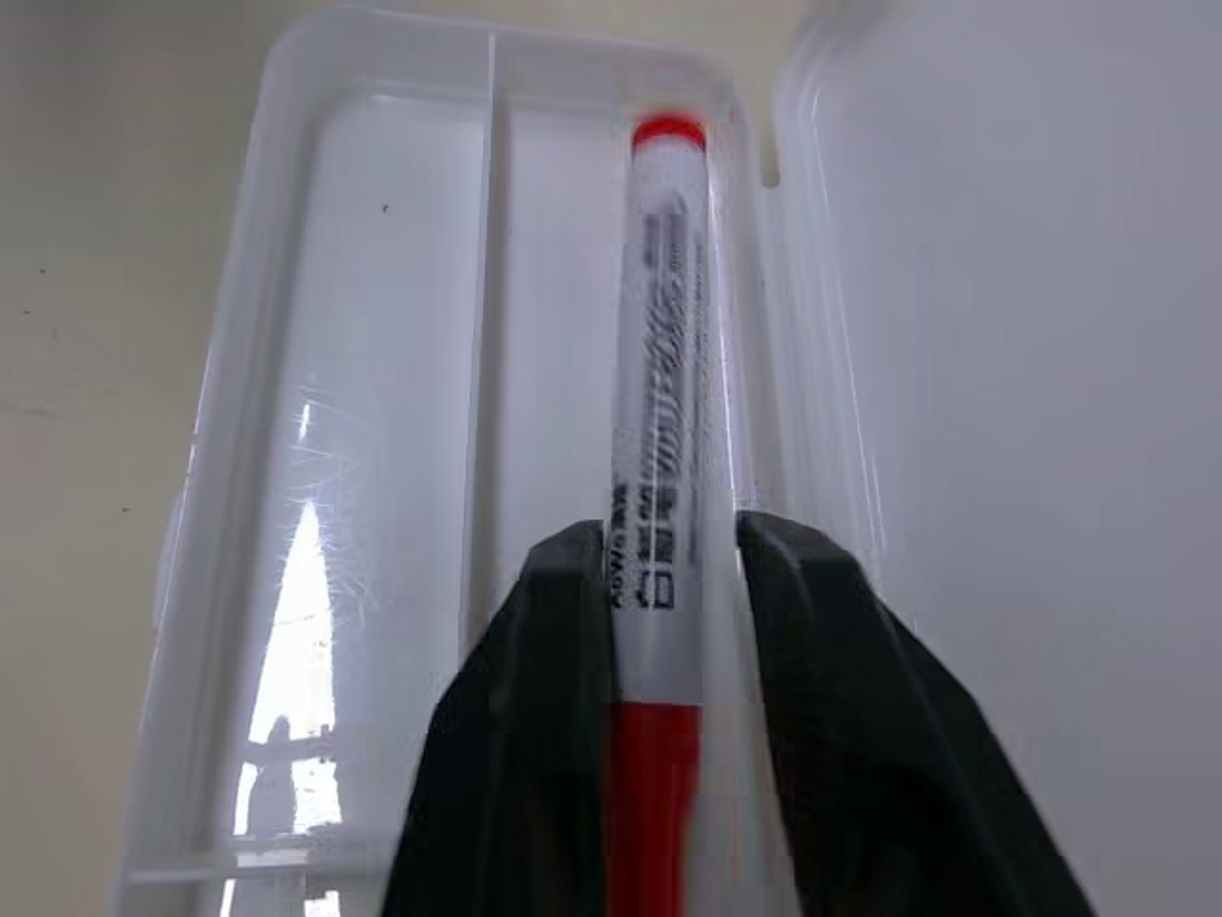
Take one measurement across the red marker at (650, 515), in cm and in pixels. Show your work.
Real span ~ 1.2 cm
Endpoints: (612, 515), (699, 516)
Span in pixels = sqrt((699 - 612)**2 + (516 - 515)**2) = 87 px
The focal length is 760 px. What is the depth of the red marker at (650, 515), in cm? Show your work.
Distance = focal length * real span / span in pixels = 760 * 1.2 / 87 = 10.5 cm
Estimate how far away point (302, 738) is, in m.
0.10
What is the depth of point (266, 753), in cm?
10.0
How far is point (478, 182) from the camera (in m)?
0.14
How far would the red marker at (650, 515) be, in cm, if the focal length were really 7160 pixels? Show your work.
Distance = focal length * real span / span in pixels = 7160 * 1.2 / 87 = 98.8 cm
